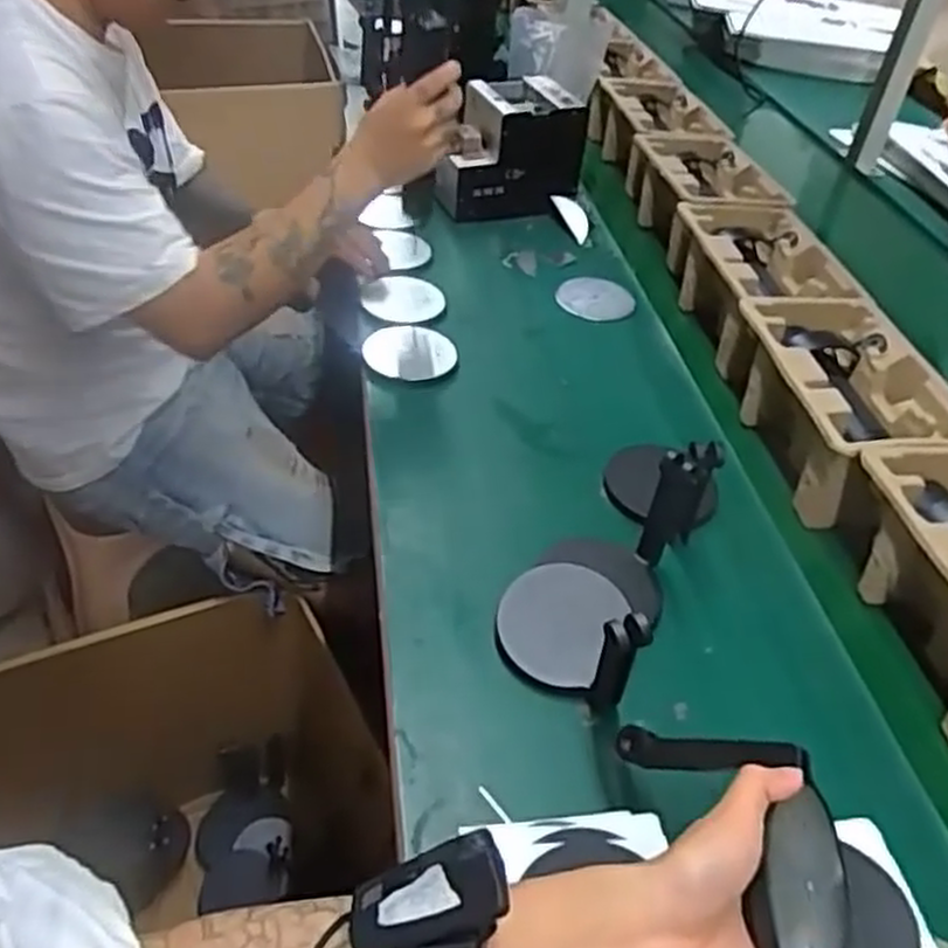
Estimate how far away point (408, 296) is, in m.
0.983
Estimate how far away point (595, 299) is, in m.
1.034
